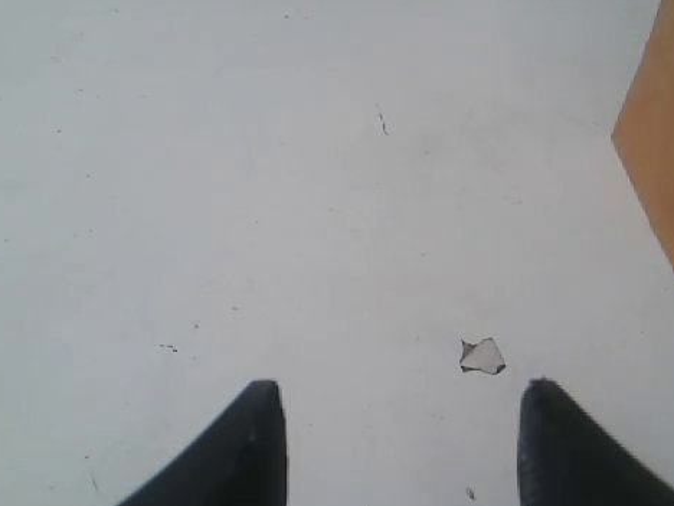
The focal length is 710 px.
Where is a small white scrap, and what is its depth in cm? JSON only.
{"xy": [481, 355], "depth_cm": 34.2}
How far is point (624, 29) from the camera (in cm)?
65.3
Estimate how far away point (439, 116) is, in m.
0.527
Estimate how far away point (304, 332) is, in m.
0.349
